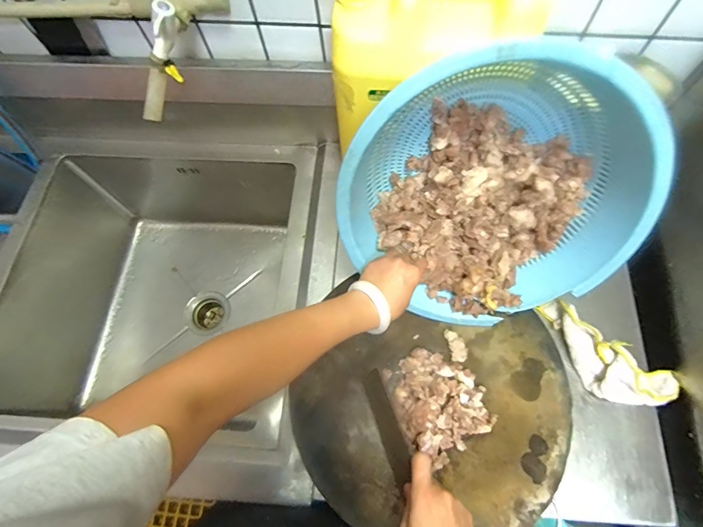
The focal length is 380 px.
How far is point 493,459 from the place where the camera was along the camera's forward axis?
509 millimetres

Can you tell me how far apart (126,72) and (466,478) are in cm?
87.7

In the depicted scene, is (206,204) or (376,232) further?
(206,204)

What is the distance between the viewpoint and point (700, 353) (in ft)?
1.714

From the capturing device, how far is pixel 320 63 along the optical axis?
25.79 inches

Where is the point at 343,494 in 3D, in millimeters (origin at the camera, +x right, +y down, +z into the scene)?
(-10, 306, 501)

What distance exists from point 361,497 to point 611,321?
47.9cm

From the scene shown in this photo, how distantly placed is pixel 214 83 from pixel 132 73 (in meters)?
0.174

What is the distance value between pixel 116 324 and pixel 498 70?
0.973 m

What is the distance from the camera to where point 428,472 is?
41.3 cm

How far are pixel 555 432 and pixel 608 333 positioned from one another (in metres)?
0.208

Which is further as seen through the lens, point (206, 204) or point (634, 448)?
point (206, 204)

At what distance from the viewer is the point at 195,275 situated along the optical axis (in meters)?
0.994

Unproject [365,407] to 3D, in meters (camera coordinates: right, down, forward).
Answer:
(0.022, 0.206, 0.538)

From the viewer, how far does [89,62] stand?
687 mm

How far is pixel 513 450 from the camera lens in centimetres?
51.0

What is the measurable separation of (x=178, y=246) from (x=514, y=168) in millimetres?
855

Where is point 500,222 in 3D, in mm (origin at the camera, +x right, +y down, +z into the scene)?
(219, -59, 546)

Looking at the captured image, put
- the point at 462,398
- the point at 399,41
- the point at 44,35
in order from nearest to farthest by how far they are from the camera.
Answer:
1. the point at 399,41
2. the point at 462,398
3. the point at 44,35

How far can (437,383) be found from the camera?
20.72 inches

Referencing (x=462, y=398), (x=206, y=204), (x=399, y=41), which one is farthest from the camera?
(x=206, y=204)

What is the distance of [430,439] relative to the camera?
49.7 centimetres

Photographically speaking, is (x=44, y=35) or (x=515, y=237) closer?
(x=515, y=237)
